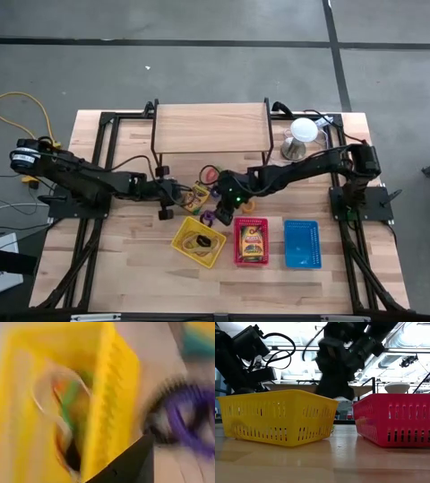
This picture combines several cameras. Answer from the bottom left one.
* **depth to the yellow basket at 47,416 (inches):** 9.7
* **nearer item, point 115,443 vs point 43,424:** point 115,443
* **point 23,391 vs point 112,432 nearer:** point 112,432
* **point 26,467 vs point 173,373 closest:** point 173,373
